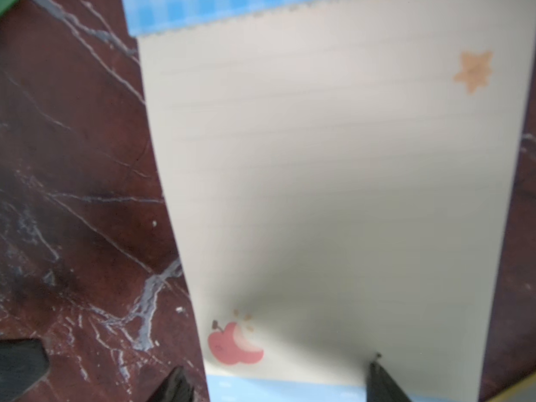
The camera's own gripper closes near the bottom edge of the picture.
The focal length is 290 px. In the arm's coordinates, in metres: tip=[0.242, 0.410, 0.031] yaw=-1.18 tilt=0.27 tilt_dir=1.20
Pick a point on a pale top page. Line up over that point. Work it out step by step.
Pale top page: at (335, 116)
Where the gripper would land: (282, 358)
Error right in the picture ≈ 0.014 m
Error up in the picture ≈ 0.078 m
Picture right, in the arm's axes = (cos(yaw), sin(yaw)) = (cos(-1.18), sin(-1.18)) = (0.381, -0.925)
Picture up, in the arm's axes = (-sin(yaw), cos(yaw)) = (0.925, 0.381)
Move = error right × picture right + error up × picture up = 0.014 × (0.381, -0.925) + 0.078 × (0.925, 0.381) = (0.077, 0.017) m
New position = tip + move = (0.242, 0.410) + (0.077, 0.017) = (0.319, 0.427) m
Length of the move = √(0.077² + 0.017²) = 0.079 m
Lined up to begin with (within 0.02 m)? 0.079 ≥ 0.02, so no
